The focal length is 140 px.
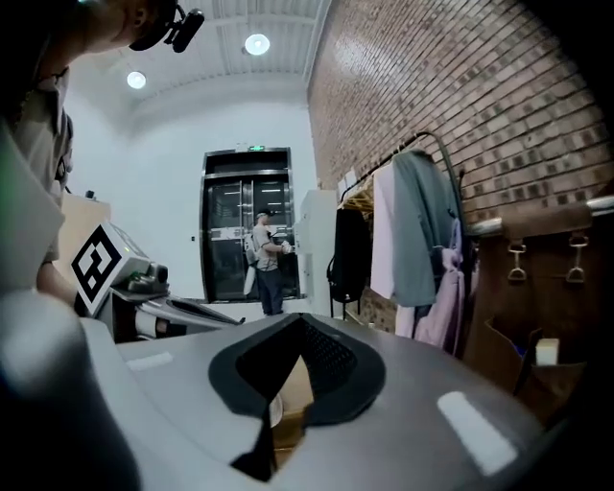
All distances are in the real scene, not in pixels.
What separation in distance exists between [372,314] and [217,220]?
2.92 m

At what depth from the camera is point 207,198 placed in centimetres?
249.0

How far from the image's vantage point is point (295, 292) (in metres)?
2.71

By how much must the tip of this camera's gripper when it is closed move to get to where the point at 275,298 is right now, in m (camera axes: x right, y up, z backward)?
(-0.425, -0.758, -1.852)

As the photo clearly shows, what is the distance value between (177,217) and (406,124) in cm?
349.1

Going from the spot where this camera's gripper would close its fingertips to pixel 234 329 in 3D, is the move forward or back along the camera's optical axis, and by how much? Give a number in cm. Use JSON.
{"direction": "back", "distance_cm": 3.2}

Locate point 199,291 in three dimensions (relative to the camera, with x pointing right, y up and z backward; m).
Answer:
(-2.022, -0.933, -2.298)

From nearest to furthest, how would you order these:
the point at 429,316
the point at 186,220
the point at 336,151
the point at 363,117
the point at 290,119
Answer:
1. the point at 429,316
2. the point at 363,117
3. the point at 336,151
4. the point at 186,220
5. the point at 290,119

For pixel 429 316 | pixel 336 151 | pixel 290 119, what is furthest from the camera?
pixel 290 119

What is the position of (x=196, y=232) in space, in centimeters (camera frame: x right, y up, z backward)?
(-204.2, 17.1, -231.5)

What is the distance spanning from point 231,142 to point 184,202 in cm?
153.6

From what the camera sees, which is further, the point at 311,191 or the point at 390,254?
the point at 311,191

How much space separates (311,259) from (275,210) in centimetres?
138.3

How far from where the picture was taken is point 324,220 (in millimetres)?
1902

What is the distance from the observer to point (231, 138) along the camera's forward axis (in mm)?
2447

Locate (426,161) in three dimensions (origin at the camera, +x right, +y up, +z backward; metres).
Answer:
(0.507, 0.339, -0.461)

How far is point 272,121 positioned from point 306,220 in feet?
8.42

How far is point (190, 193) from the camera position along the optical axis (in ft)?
7.50

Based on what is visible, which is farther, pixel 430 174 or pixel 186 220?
pixel 186 220

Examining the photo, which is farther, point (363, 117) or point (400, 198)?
point (363, 117)

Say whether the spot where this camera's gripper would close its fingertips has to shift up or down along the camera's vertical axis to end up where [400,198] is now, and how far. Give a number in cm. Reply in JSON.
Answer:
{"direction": "up", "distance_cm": 19.2}

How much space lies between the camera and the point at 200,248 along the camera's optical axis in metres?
2.32

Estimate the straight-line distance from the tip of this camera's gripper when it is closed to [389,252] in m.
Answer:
0.47

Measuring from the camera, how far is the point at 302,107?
2827 millimetres

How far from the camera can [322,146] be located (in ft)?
7.44

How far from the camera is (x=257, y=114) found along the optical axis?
2575 millimetres

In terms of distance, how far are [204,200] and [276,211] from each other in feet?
4.71
